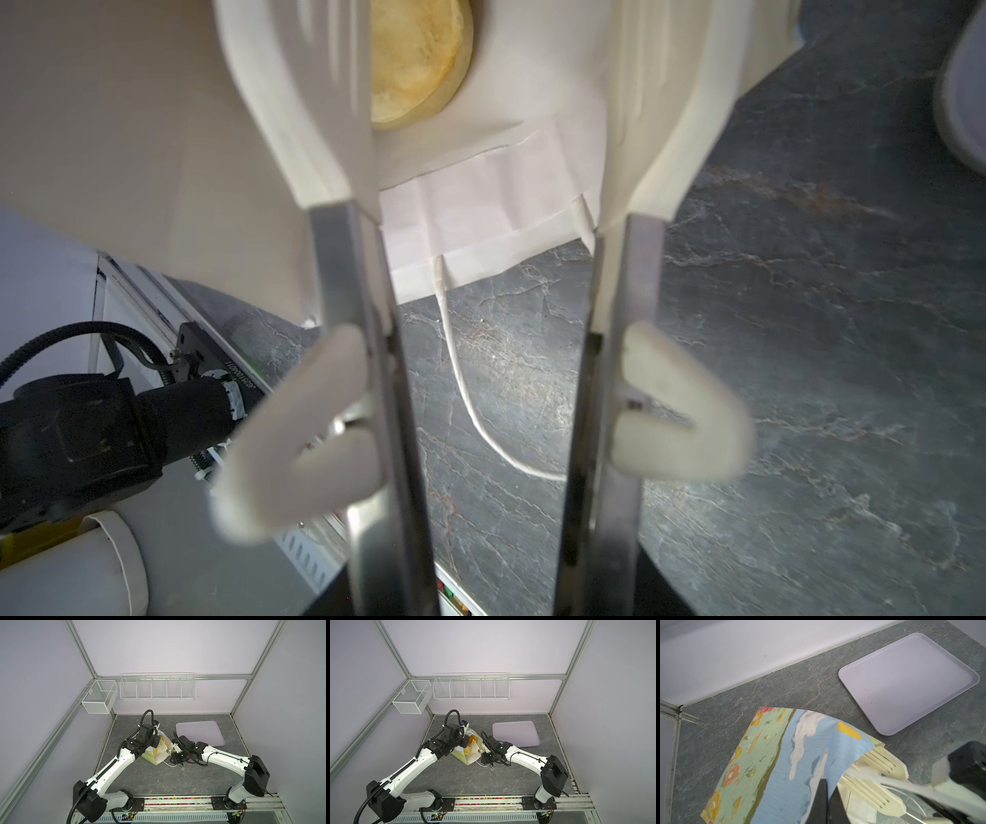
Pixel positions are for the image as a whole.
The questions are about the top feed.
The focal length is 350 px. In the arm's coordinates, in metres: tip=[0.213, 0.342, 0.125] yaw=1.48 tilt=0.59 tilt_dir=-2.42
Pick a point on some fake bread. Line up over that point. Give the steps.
Fake bread: pixel (422, 52)
Going straight down, the gripper lands at: (494, 494)
Error right in the picture ~ -0.038 m
Error up in the picture ~ 0.127 m
Picture right, in the arm's axes = (cos(yaw), sin(yaw)) = (cos(1.48), sin(1.48)) = (0.091, 0.996)
Picture up, in the arm's axes = (-sin(yaw), cos(yaw)) = (-0.996, 0.091)
Move = error right * picture right + error up * picture up = -0.038 * (0.091, 0.996) + 0.127 * (-0.996, 0.091) = (-0.130, -0.026) m
Target = tip + move = (0.213, 0.342) + (-0.130, -0.026) = (0.083, 0.316) m
Distance to move = sqrt((-0.130)**2 + (-0.026)**2) = 0.133 m
Already lined up (within 0.02 m)? 0.133 >= 0.02, so no
